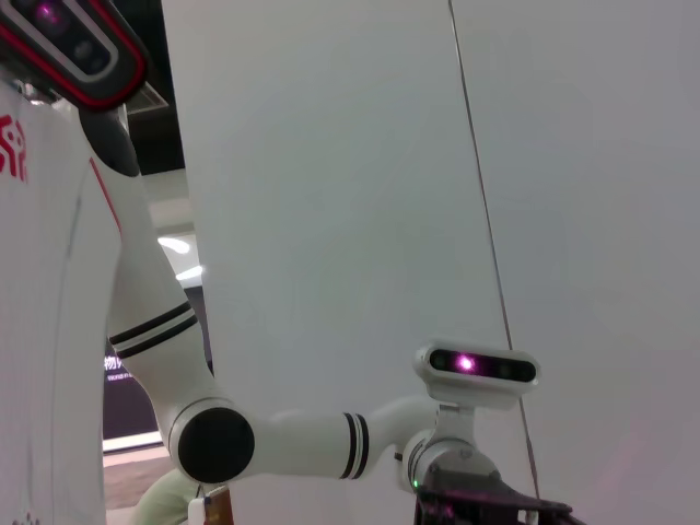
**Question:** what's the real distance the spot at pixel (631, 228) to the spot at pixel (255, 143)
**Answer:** 0.466 metres

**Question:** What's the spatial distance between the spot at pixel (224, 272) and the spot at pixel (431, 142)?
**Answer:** 0.306 metres

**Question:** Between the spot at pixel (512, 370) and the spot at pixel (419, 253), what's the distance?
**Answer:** 0.314 metres

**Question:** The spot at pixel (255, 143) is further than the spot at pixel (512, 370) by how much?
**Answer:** 0.342 metres

